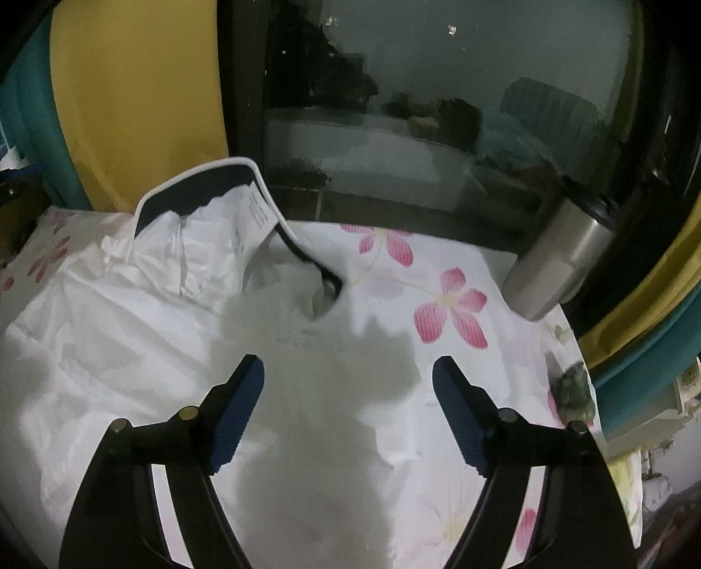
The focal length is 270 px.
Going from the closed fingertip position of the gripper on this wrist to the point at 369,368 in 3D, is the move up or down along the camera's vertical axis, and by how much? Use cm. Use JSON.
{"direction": "down", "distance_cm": 2.7}

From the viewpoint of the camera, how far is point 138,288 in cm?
21.6

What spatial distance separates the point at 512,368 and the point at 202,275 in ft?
1.099

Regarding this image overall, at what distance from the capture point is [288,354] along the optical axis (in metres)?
0.213

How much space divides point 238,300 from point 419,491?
0.223 meters

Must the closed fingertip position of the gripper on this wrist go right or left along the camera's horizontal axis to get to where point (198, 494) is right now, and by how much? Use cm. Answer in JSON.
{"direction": "left", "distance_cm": 3.8}

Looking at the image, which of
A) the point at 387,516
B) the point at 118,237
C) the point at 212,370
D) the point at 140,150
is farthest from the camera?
the point at 118,237

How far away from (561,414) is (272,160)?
540 millimetres

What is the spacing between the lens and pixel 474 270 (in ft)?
1.006

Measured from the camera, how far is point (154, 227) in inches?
9.97

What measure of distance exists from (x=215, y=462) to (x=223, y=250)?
266mm

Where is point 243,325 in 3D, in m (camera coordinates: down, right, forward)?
(0.031, -0.091, 0.221)

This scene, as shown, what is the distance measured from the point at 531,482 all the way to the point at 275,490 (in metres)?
0.208

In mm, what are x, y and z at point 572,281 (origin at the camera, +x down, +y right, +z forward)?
(-10, 237, 211)

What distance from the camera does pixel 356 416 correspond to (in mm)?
183

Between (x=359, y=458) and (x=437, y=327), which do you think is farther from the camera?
(x=437, y=327)

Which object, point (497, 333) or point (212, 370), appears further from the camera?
point (497, 333)

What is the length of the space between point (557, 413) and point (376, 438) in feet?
0.621

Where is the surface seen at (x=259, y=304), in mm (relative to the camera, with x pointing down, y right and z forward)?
(12, -78, 230)

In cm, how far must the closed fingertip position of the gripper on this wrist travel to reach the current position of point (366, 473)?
9.3

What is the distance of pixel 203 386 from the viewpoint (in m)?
0.177

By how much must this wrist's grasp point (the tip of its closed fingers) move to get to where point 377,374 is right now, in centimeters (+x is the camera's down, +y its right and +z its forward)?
(3.1, 2.3, 8.1)

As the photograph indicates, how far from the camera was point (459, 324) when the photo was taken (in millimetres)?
251

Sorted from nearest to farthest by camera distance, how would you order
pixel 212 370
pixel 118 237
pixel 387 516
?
pixel 387 516 → pixel 212 370 → pixel 118 237

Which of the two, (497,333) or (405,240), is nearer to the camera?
(497,333)

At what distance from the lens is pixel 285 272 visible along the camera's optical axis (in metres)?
0.225

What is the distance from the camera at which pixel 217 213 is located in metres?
0.291
